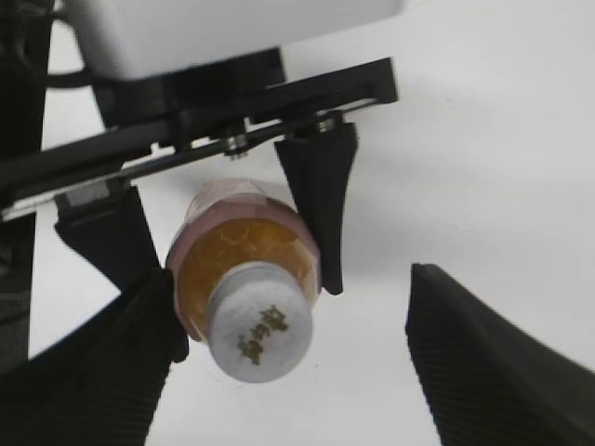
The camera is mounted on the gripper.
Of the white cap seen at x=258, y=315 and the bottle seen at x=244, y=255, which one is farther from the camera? bottle
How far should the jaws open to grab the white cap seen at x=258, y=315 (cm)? 2.8
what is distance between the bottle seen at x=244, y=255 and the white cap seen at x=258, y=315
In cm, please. 3.5
